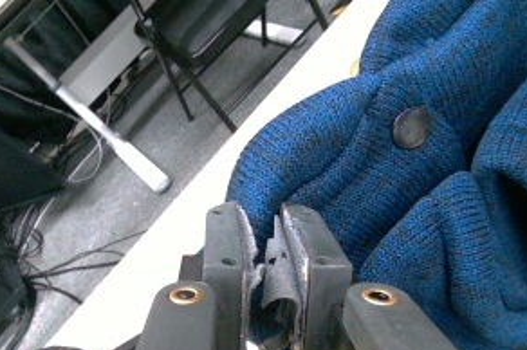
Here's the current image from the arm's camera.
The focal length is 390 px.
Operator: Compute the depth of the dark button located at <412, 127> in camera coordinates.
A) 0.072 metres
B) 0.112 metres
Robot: B)
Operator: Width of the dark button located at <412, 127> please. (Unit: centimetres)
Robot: 1.1 centimetres
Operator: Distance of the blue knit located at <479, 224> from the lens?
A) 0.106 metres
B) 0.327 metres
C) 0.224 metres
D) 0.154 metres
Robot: A)
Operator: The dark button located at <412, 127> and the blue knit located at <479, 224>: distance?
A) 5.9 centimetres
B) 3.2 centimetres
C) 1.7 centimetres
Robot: B)
